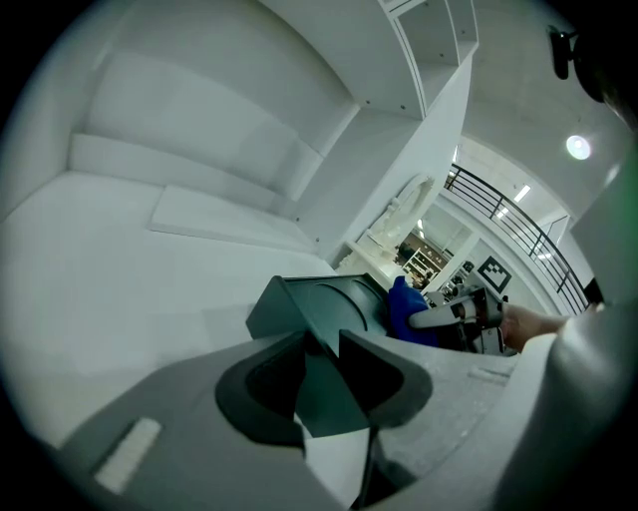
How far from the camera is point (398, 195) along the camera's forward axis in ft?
3.253

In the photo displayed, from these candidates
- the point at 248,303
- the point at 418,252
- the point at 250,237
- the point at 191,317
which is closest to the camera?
the point at 191,317

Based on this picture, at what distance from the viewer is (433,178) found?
3.471 ft

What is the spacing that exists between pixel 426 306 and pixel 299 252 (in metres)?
0.317

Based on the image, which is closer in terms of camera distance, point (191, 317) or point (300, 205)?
point (191, 317)

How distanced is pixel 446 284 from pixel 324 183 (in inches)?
146.32

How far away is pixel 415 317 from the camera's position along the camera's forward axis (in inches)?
7.62

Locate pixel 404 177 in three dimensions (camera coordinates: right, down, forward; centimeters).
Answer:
(56.9, -54.8, 86.9)

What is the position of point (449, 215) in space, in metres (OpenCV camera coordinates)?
(2.931, -0.978, 2.737)

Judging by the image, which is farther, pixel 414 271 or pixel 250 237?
pixel 414 271

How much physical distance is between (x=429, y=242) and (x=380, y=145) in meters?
4.356

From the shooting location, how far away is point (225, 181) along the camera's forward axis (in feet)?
1.125

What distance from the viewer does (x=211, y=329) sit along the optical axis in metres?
0.130

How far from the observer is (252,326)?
152 millimetres

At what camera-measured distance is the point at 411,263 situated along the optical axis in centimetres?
388.1

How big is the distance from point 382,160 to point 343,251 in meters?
0.748

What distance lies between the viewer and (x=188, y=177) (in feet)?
0.892

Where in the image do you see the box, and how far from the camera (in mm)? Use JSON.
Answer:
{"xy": [329, 310], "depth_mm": 144}
